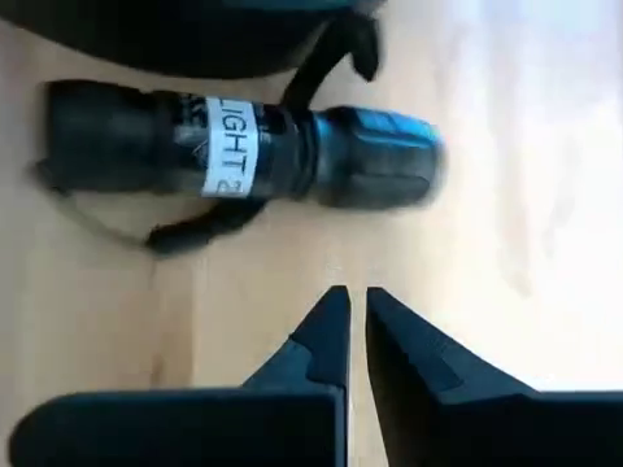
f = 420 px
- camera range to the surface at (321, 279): 15.7 cm
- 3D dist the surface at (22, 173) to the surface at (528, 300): 21.7 cm
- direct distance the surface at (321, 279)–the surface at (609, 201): 20.4 cm
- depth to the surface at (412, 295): 17.6 cm
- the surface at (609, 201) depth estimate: 24.9 cm
